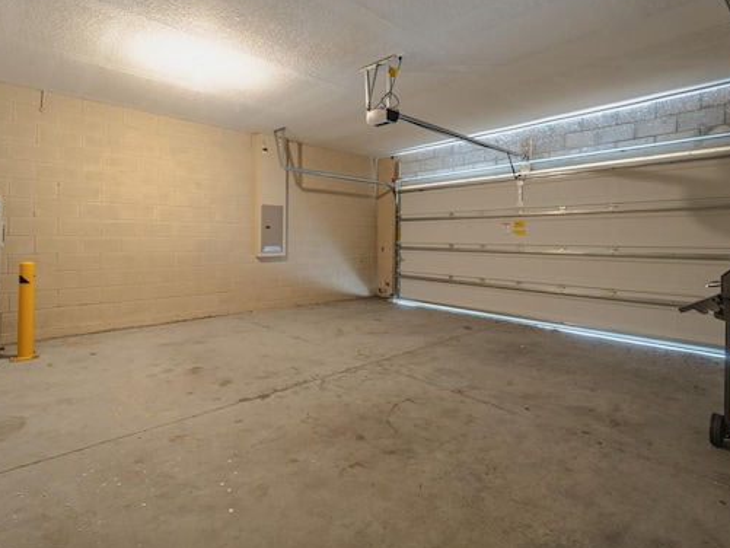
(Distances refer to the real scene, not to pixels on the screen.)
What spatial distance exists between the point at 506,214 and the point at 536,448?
398 centimetres

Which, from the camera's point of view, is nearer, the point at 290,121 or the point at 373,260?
the point at 290,121

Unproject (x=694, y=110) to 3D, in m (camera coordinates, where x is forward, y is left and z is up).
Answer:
(3.95, -3.28, 1.63)

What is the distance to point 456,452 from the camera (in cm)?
207

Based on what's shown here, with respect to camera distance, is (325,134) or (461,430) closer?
(461,430)

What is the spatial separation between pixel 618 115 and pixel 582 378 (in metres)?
3.13

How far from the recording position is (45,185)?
4386mm

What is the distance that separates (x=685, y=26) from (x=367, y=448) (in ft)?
11.6

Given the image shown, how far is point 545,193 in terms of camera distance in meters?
5.12

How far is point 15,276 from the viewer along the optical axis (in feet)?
13.9

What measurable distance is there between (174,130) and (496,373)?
4752 millimetres

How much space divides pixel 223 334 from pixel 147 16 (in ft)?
10.0

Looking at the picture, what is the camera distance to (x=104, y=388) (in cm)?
300

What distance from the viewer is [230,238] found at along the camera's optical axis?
584cm

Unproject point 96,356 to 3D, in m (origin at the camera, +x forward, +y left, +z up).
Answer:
(3.81, 2.43, -0.75)

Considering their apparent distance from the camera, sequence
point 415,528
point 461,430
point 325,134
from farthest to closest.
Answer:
1. point 325,134
2. point 461,430
3. point 415,528

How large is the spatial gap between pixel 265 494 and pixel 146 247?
166 inches

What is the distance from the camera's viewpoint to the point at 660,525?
1525 millimetres

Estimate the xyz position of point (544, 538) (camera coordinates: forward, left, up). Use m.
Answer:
(1.47, -0.65, -0.96)

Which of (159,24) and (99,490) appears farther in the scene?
(159,24)

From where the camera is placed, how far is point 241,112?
5.01m

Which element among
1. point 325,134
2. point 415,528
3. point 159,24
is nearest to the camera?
point 415,528

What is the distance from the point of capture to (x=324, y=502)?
169cm
